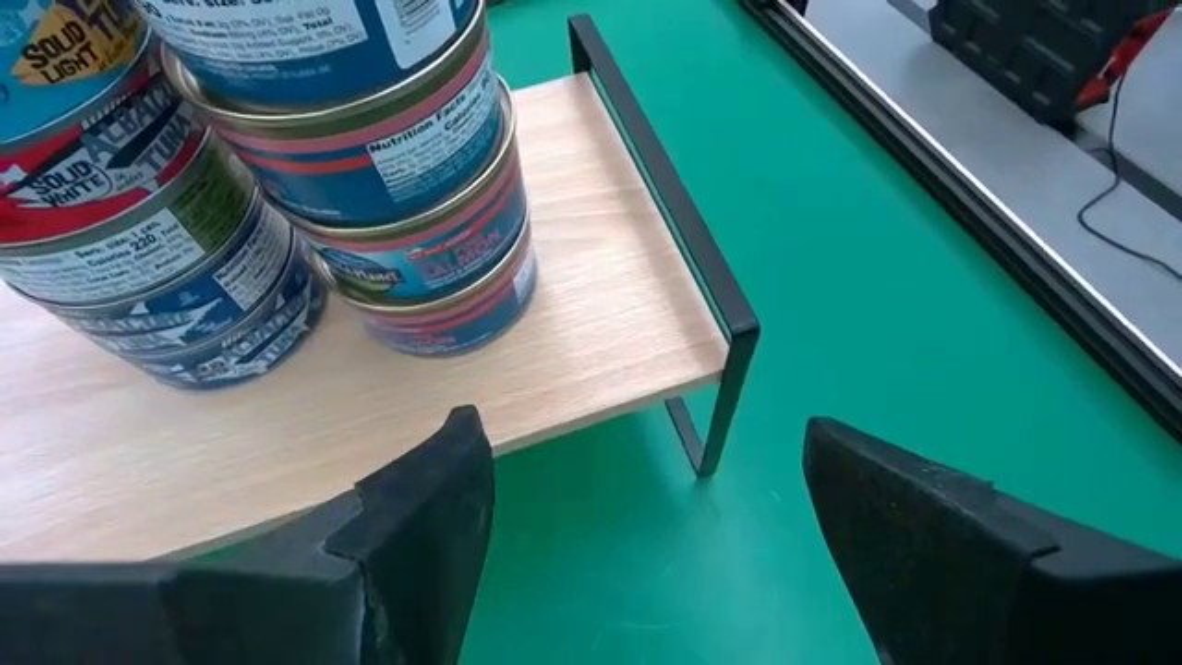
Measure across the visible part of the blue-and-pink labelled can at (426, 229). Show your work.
True size ≈ 7.2 cm
Opposite edges: (330, 271), (524, 188)
Size in the image = √((524 − 330)² + (271 − 188)²) = 211 px
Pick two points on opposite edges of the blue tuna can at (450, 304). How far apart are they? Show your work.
True size ≈ 7.0 cm
Opposite edges: (371, 334), (534, 274)
Size in the image = √((534 − 371)² + (334 − 274)²) = 174 px
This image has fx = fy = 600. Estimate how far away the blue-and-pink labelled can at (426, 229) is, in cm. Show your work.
Distance = focal length × true size ÷ size in the image = 600 × 7.2 ÷ 211 = 20.5 cm
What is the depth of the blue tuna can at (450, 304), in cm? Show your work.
Distance = focal length × true size ÷ size in the image = 600 × 7.0 ÷ 174 = 24.1 cm
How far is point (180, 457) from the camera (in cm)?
23.2
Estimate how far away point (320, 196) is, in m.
0.17
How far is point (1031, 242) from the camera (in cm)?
42.5
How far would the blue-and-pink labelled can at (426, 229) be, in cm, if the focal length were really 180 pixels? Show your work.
Distance = focal length × true size ÷ size in the image = 180 × 7.2 ÷ 211 = 6.1 cm
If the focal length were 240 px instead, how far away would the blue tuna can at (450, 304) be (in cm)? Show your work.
Distance = focal length × true size ÷ size in the image = 240 × 7.0 ÷ 174 = 9.7 cm
